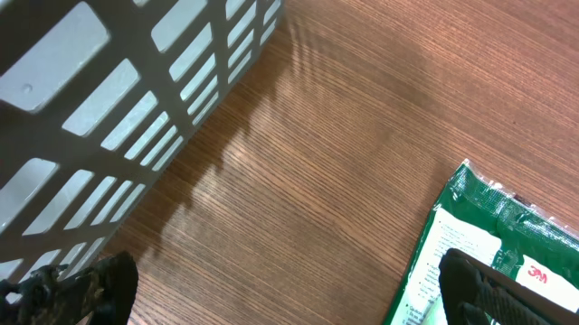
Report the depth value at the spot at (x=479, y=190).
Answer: Looks like 237 mm.
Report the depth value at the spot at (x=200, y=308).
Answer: Looks like 206 mm.
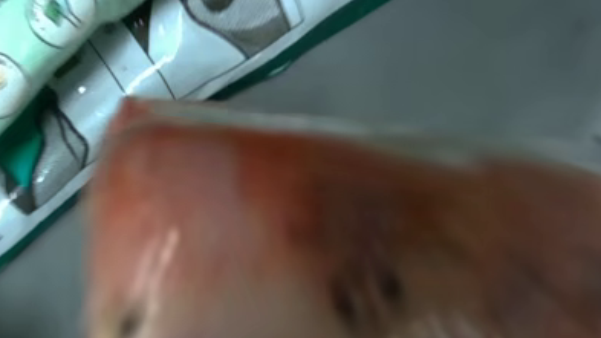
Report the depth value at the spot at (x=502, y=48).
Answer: Looks like 157 mm.
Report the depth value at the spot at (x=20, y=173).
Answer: Looks like 111 mm.
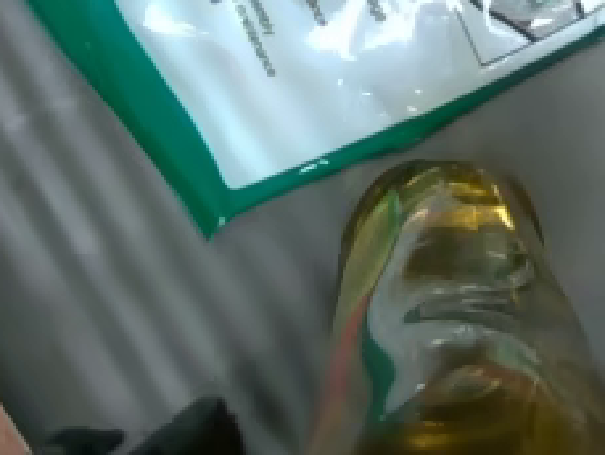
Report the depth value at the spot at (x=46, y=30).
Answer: Looks like 181 mm.
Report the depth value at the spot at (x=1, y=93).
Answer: Looks like 197 mm.
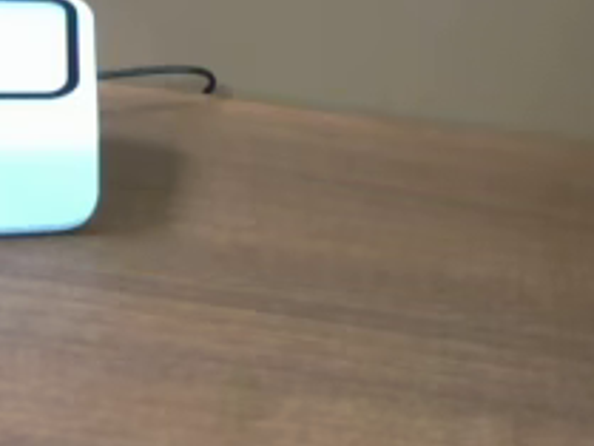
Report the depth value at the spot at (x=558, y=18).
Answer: Looks like 588 mm.
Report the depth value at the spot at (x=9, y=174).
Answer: Looks like 460 mm.
